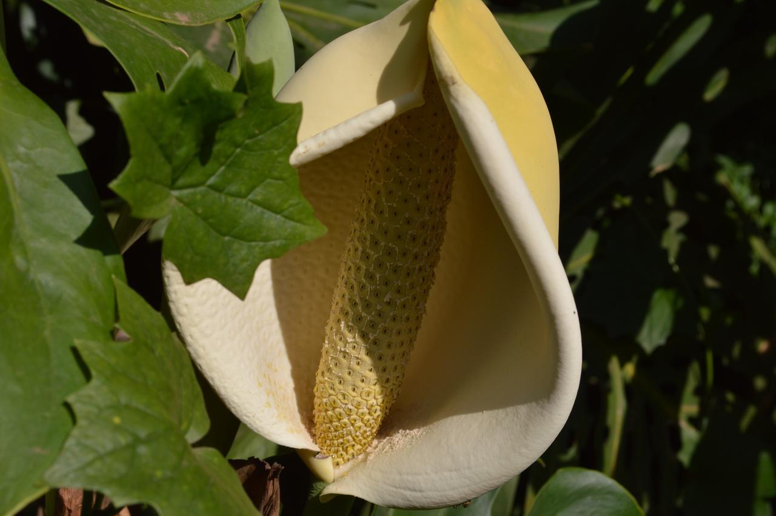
**Which is the more faraway one, the green leaf at pixel 216,173 or the spadix bumpy florets?**
the spadix bumpy florets

**the depth at the surface at 316,276?**
approx. 23.3 in

**Is the surface at 68,381 more in the foreground than the surface at 330,114? (yes/no)**
yes

**How distant is the green leaf at pixel 216,173 from the surface at 68,381?**
approx. 3.4 in

**From the camera's point of view, is the surface at 254,173 more than 10 in away? (yes/no)**
yes

**What's the spatial distance between the surface at 330,114 and the spadix bumpy florets at pixel 385,277?**
approx. 3.1 in

**Measure how far the surface at 316,276 and the surface at 254,173 are from each other.**
approx. 7.0 in

